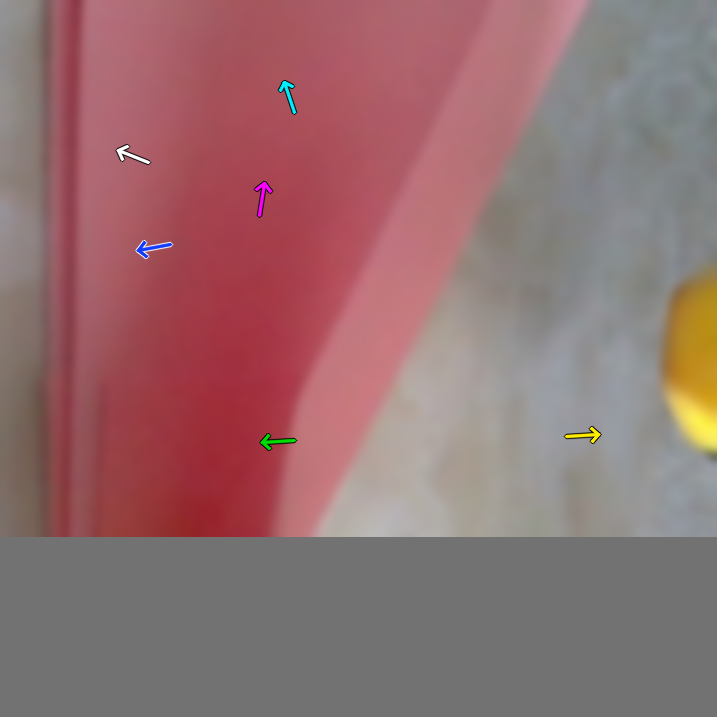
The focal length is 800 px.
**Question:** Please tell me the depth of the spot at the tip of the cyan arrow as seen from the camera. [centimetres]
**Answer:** 8.8 cm

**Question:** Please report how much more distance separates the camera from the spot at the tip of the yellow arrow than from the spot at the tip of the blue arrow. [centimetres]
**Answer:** 13.9 cm

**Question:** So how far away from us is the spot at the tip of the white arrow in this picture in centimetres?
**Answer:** 8.1 cm

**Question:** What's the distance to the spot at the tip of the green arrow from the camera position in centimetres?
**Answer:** 8.9 cm

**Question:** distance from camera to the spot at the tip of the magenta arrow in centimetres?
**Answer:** 8.7 cm

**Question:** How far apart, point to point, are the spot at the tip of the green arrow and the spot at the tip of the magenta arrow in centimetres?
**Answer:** 2.9 cm

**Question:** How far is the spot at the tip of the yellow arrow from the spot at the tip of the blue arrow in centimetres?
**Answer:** 17.0 cm

